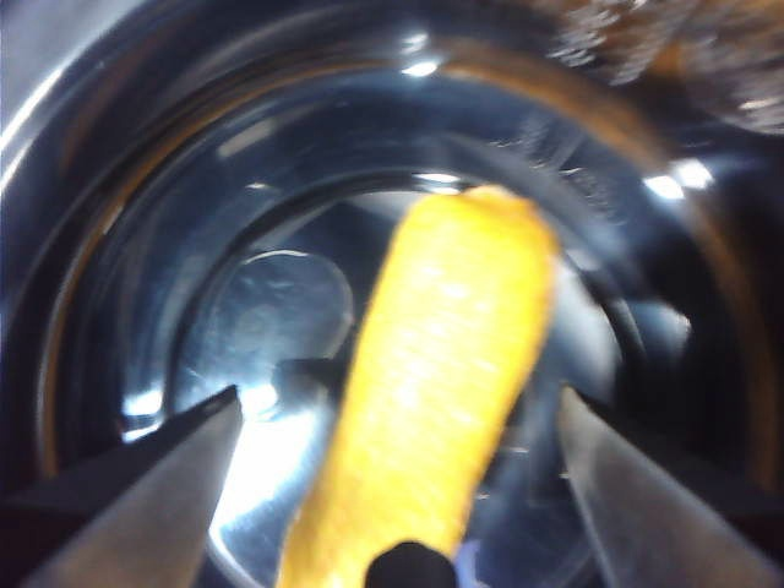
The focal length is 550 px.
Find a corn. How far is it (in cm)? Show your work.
Location: (429, 380)
Edge pixels: (349, 374), (503, 430)
Span in pixels = sqrt((503 - 349)^2 + (430 - 374)^2) = 164 px
Actual span ≈ 3.3 cm
Distance = focal length * actual span / span in pixels = 550 * 3.3 / 164 = 11.1 cm
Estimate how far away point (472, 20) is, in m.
0.131
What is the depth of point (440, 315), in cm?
10.9
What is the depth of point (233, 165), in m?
0.156
